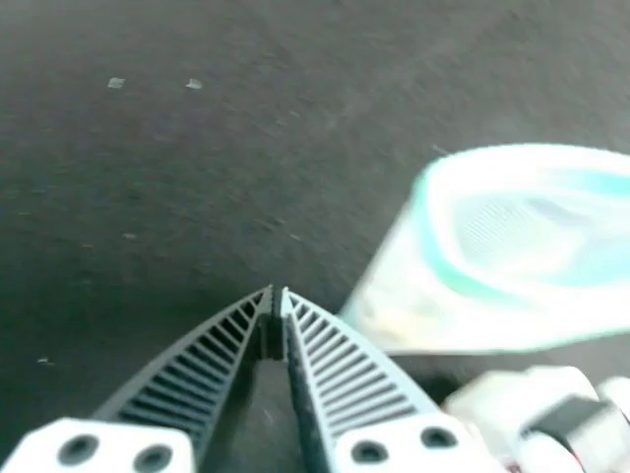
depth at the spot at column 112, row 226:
29.8 centimeters.
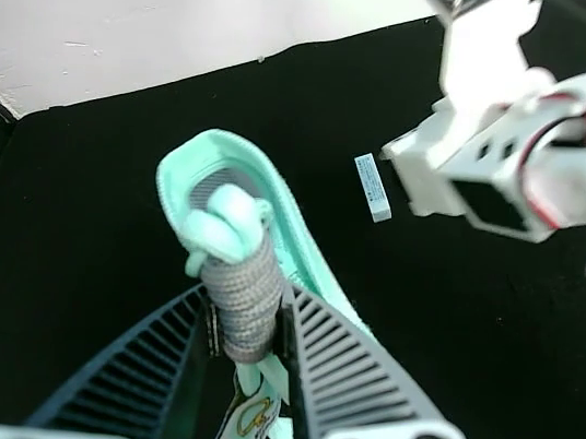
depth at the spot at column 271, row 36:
53.2 centimeters.
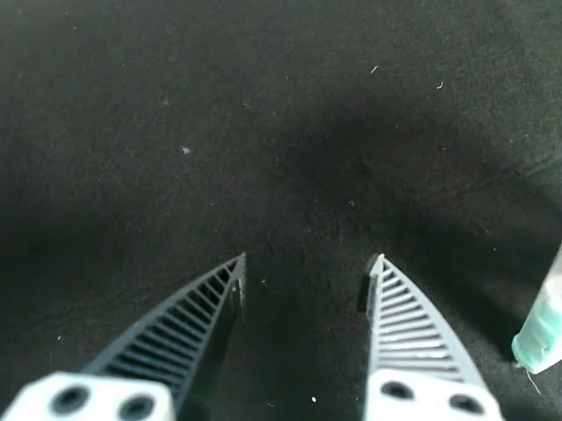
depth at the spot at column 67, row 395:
7.6 centimeters.
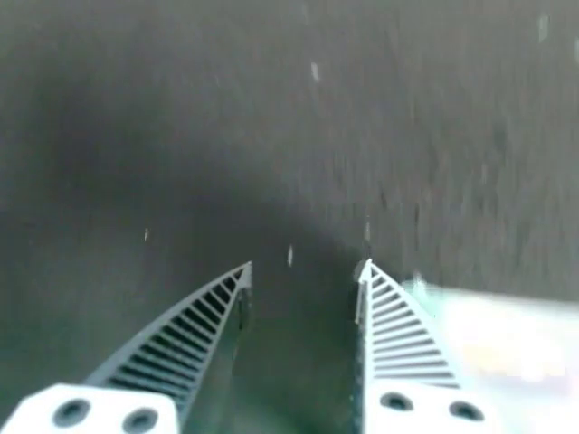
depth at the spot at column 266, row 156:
28.7 centimeters.
